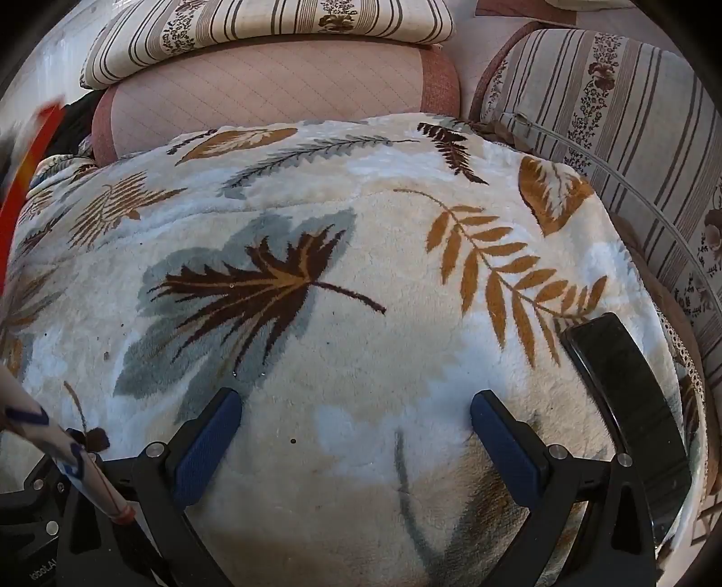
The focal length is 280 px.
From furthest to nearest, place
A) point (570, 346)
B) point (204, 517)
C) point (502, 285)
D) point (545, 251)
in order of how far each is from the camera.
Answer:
point (545, 251), point (502, 285), point (570, 346), point (204, 517)

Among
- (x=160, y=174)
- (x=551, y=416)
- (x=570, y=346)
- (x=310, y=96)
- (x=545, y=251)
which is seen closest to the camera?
(x=551, y=416)

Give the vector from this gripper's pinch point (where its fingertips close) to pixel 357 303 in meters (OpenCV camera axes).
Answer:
(-0.001, -0.041, 0.007)

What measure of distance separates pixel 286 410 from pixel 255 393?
0.015 m

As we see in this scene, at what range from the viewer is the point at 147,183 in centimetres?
21.6

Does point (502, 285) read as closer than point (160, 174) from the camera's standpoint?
Yes

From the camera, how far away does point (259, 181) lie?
21.1 centimetres

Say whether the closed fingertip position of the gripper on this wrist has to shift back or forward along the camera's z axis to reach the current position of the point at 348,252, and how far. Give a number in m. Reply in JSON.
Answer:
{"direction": "forward", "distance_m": 0.030}

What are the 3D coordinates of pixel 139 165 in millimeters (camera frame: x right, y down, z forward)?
(-305, -205, 258)

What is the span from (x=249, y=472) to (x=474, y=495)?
84mm

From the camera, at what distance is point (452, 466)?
88mm

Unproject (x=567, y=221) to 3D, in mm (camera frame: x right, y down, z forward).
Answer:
(207, -89, 203)

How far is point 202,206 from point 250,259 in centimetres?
8.6

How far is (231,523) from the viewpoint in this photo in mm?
69

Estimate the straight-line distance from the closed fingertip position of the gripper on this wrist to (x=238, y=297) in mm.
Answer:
76

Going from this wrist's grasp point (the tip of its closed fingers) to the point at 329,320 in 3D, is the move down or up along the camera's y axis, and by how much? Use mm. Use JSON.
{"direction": "up", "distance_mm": 32}

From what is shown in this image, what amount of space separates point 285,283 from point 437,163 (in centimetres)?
22.3

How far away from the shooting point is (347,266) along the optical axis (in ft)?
0.500

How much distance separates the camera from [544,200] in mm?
231

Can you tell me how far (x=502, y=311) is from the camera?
13.9 centimetres

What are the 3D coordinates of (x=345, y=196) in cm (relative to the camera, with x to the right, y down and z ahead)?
(-0.8, -8.7, 19.7)

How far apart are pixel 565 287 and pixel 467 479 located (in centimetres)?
15.9

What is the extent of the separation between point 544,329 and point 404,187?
0.151 meters

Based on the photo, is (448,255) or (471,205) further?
(471,205)

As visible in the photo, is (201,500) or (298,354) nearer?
(201,500)

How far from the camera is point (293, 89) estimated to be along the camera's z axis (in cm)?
35.5

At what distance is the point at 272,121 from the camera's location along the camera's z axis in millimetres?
387
